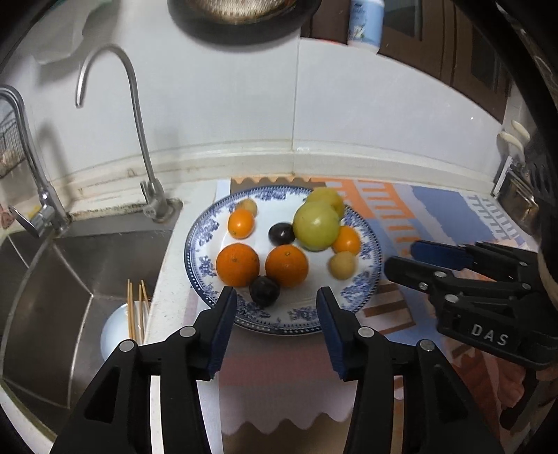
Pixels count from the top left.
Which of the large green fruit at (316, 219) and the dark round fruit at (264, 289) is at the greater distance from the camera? The large green fruit, I'd say.
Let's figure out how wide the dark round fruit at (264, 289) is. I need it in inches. Roughly 1 inch.
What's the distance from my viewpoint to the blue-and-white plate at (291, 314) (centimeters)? Looks like 17 centimeters.
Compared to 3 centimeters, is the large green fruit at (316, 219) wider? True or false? true
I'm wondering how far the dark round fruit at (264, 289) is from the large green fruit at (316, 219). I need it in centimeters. Looks like 8 centimeters.
